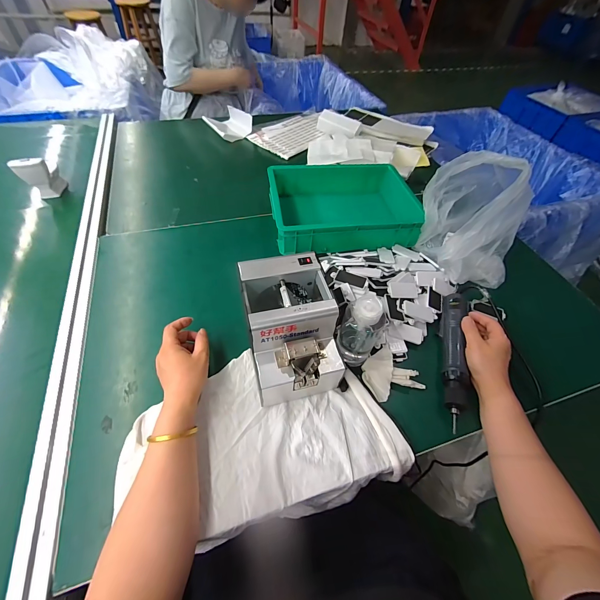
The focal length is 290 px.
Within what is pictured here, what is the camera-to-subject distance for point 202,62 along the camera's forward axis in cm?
104.9

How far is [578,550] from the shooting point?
32.6 cm

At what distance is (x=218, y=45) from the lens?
104.8cm

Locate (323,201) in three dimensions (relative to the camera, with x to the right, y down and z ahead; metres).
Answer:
(0.064, -0.265, 0.775)

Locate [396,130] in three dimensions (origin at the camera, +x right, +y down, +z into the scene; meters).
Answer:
(0.332, -0.585, 0.989)

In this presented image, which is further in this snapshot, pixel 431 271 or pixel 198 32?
pixel 198 32

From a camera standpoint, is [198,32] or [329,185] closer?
[329,185]

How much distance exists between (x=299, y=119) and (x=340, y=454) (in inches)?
42.71

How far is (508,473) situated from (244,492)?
0.363 metres

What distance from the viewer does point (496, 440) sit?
0.422 metres

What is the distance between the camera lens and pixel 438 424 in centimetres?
44.3

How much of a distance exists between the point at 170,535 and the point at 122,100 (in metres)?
1.311

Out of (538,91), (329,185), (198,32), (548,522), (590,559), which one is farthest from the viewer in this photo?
(538,91)

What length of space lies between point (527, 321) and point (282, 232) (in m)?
0.731

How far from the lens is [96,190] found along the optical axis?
72.7cm

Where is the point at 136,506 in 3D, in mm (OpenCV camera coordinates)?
(-178, 225, 312)

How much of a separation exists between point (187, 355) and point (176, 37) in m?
1.125

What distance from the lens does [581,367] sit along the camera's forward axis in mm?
688

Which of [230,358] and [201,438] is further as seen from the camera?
[230,358]

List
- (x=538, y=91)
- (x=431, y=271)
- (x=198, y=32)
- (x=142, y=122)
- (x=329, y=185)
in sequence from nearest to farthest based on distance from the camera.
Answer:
(x=431, y=271)
(x=329, y=185)
(x=198, y=32)
(x=142, y=122)
(x=538, y=91)

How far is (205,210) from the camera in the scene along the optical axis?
2.411ft

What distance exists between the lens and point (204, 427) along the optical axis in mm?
422

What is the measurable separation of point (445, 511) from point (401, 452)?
0.667 metres
